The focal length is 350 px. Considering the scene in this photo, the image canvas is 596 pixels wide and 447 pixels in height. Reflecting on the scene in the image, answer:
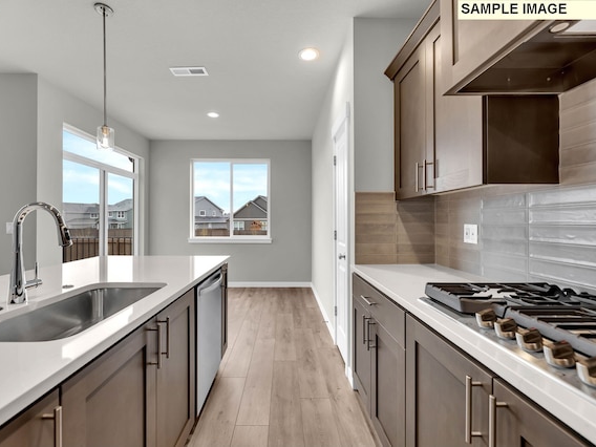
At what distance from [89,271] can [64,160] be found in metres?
2.86

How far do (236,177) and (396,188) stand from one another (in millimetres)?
4441

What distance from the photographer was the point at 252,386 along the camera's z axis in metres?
2.50

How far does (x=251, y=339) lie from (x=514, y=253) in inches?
101

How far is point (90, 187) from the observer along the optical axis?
4.75 meters

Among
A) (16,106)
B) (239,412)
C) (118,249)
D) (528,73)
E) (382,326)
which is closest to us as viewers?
(528,73)

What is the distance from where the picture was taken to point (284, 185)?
6.38 metres

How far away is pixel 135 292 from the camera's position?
164 centimetres

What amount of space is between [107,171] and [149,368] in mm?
4725

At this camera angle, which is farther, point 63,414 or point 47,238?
point 47,238

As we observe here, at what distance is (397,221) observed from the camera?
245cm

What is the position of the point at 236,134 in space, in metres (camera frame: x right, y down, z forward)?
(-1.07, -1.54, 6.01)

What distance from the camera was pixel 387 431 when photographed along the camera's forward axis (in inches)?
63.1

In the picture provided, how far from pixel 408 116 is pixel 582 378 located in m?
1.88

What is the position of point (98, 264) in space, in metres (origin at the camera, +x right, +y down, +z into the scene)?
(-1.32, 0.27, 2.26)

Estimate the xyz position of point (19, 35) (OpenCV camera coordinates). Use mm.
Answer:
(-2295, -1551, 2794)

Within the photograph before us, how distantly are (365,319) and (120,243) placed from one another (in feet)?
16.1

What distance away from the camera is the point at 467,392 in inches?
35.3

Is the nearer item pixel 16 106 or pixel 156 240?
pixel 16 106

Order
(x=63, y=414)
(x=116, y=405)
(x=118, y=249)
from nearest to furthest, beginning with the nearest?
1. (x=63, y=414)
2. (x=116, y=405)
3. (x=118, y=249)

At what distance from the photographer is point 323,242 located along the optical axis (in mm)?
4514

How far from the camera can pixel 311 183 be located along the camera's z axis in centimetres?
636

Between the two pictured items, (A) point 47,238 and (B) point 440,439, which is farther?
(A) point 47,238
